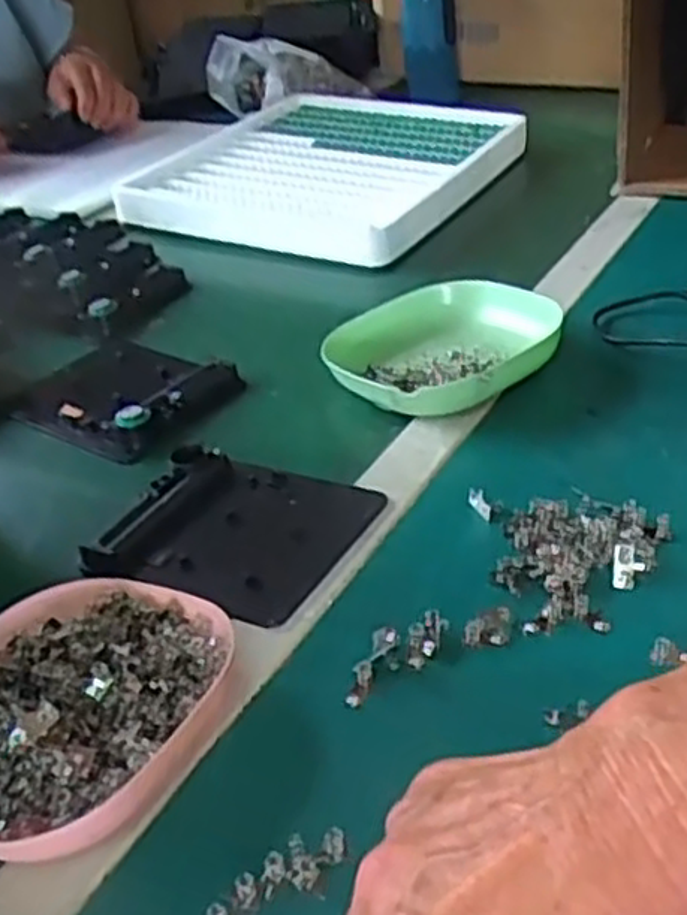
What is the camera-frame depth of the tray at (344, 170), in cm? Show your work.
Opposite edges: (116, 212), (525, 119)
Real size across the line of sight ≈ 41.2 cm
Size in pixels = √((525 − 116)² + (212 − 119)²) = 419 px
Focal length ≈ 990 px
Depth = focal length × real size ÷ size in pixels = 990 × 41.2 ÷ 419 = 97.3 cm
